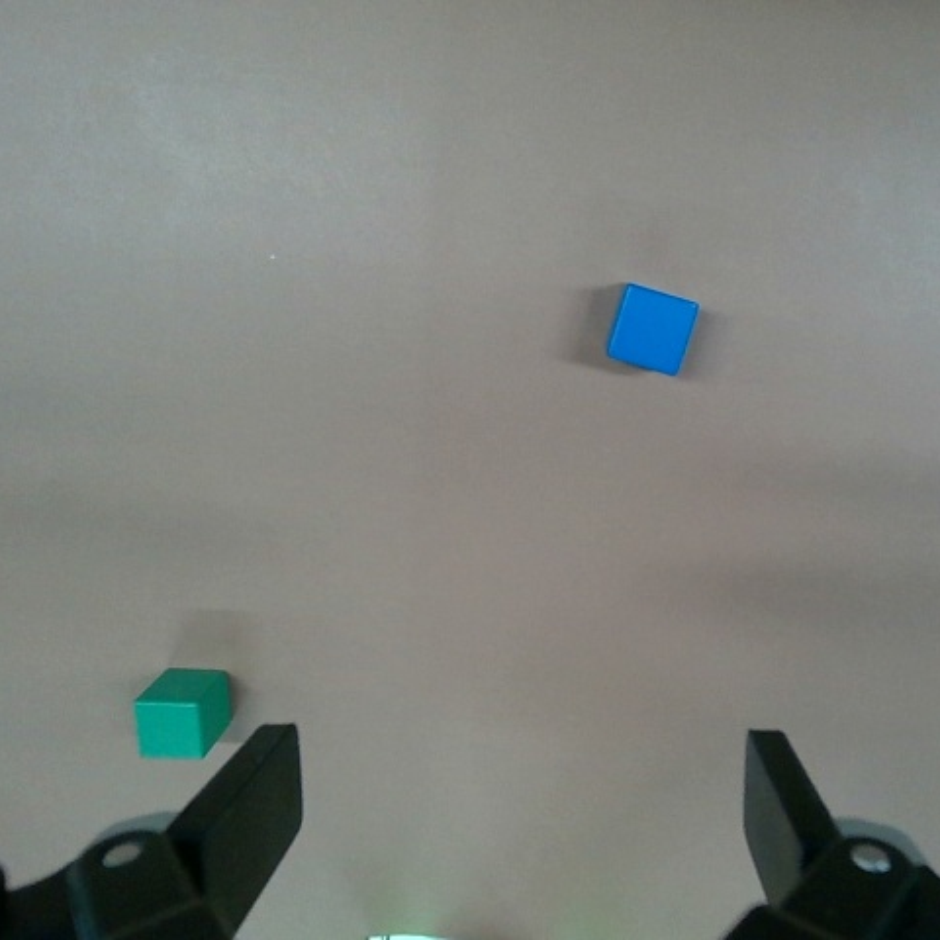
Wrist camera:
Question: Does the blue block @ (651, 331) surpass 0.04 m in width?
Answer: yes

